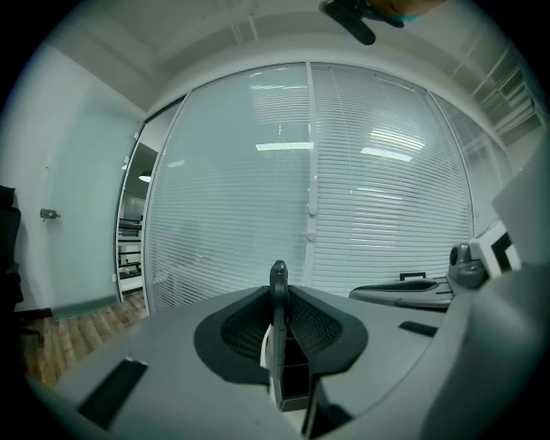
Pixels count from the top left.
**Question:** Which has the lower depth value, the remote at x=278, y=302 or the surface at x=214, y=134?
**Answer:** remote at x=278, y=302

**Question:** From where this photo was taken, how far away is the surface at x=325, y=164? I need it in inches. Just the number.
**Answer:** 20.5

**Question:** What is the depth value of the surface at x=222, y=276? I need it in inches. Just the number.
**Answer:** 22.2

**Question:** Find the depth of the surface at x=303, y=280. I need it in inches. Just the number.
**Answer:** 19.0

